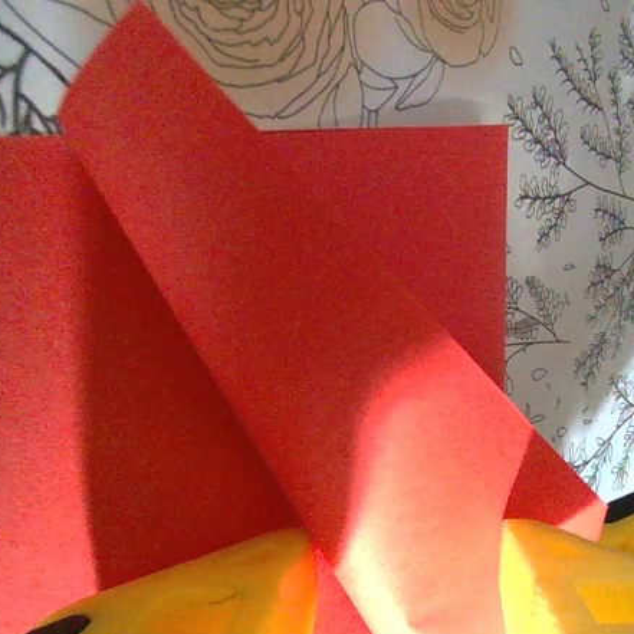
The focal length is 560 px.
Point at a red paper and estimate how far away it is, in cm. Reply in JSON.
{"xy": [397, 449], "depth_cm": 8.2}
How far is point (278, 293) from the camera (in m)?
0.072
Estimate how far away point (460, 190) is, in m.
0.103
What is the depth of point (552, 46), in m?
0.118
